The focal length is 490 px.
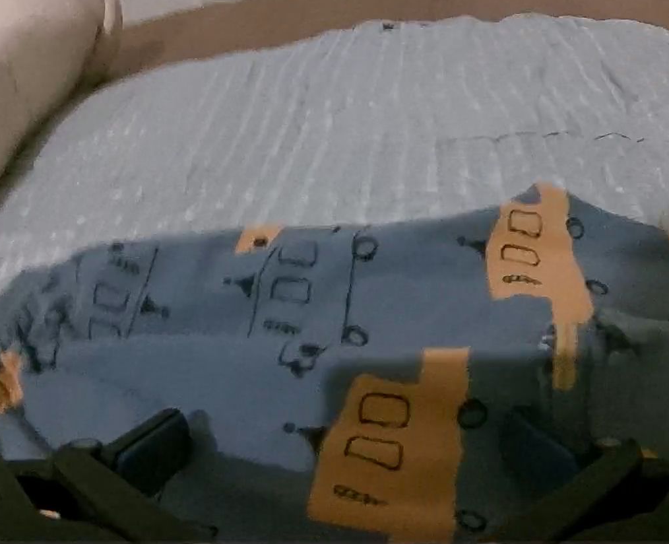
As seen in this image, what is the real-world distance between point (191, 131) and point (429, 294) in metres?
0.286

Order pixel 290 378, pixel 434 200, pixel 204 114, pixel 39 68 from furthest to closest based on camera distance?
pixel 39 68, pixel 204 114, pixel 434 200, pixel 290 378

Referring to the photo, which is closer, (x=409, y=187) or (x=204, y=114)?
(x=409, y=187)

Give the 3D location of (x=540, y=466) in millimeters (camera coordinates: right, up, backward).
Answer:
(51, -48, -109)

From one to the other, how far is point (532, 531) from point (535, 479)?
52mm

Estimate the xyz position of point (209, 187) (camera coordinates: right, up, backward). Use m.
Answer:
(-0.082, 0.055, -0.313)

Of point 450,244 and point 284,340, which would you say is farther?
point 450,244

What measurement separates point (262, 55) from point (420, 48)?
0.176m

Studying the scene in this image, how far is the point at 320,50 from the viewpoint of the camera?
0.482 meters

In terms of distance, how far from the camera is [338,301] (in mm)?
185

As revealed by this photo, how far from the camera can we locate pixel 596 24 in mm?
440

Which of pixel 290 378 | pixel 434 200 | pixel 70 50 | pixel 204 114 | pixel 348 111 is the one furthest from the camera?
pixel 70 50

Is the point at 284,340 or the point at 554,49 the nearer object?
the point at 284,340

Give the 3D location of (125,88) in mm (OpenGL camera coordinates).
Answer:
(-257, 228, -540)

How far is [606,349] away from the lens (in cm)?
13.0

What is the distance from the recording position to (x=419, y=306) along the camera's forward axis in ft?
0.594

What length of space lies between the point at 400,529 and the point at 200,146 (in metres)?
0.321

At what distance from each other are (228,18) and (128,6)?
21.88 inches

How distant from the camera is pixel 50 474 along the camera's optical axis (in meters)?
0.081

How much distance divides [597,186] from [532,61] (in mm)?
198

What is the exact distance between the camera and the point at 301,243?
20.4cm

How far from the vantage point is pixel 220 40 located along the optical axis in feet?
2.703

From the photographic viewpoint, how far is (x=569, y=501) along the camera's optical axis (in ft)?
0.234
